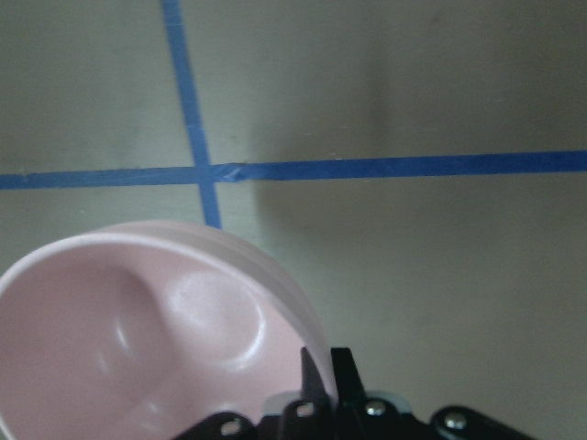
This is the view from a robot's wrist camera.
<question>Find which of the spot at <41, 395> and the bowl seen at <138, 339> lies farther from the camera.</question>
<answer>bowl seen at <138, 339></answer>
